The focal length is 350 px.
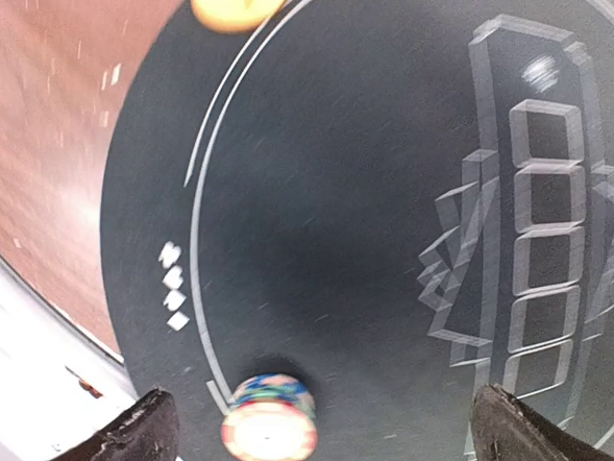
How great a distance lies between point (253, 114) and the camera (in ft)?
0.51

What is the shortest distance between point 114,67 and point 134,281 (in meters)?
0.11

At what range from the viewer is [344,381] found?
6.68 inches

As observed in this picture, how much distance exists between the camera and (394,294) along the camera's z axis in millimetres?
166

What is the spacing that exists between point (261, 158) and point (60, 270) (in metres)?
0.13

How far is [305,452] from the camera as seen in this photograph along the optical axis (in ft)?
0.47

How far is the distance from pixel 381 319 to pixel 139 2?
21.0 cm

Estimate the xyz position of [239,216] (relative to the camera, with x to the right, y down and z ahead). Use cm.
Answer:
(-3.1, -0.6, 16.0)

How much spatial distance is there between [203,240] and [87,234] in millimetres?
66

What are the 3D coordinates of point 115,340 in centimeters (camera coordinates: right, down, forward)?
(-10.3, 5.9, 16.5)

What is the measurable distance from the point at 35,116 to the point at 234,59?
0.12 m

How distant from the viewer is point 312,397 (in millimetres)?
168

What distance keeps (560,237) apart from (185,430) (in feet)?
0.79

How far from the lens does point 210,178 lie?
6.21 inches

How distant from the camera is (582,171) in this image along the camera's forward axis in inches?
6.52

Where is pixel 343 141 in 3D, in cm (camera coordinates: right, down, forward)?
(1.7, -4.1, 15.9)

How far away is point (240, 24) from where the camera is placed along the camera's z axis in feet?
0.48

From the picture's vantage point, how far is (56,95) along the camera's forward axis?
0.15 meters
